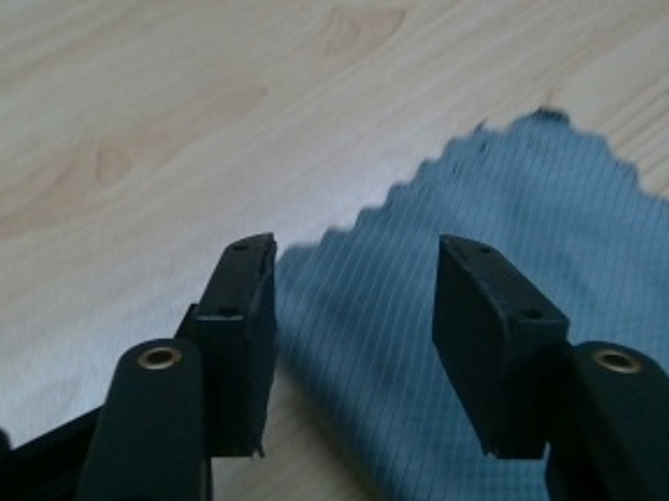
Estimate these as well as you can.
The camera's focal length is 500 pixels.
Of the cloth seen at (x=512, y=202) and the spot at pixel (x=270, y=495), the camera is farther from the cloth seen at (x=512, y=202).
Of the spot at pixel (x=430, y=402) and the spot at pixel (x=108, y=40), the camera is farther from the spot at pixel (x=108, y=40).
Of the spot at pixel (x=516, y=277) and the spot at pixel (x=307, y=284), the camera is farther from the spot at pixel (x=307, y=284).
The vector from the cloth seen at (x=512, y=202) to the spot at pixel (x=430, y=402) has a length of 8.0 cm.
The spot at pixel (x=335, y=298) sits 13.0 cm from the camera.
